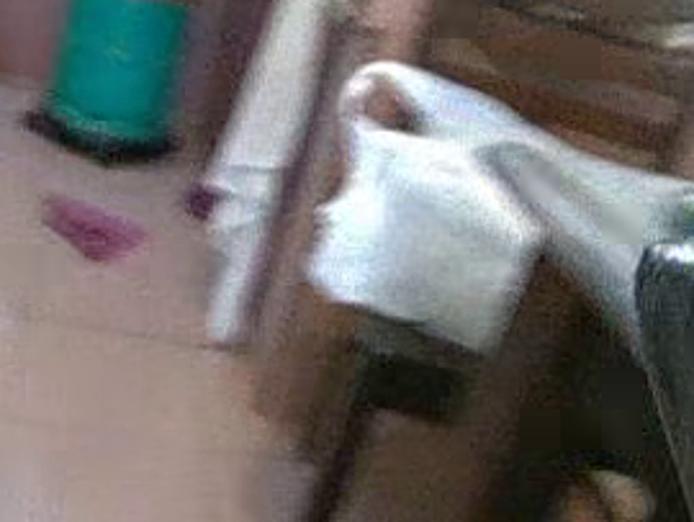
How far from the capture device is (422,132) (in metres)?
1.24

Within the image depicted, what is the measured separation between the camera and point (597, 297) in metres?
0.56

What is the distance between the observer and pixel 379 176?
3.561 ft

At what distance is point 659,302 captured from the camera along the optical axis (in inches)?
4.10

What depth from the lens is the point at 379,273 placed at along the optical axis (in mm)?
1051

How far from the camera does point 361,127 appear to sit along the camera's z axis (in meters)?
1.21
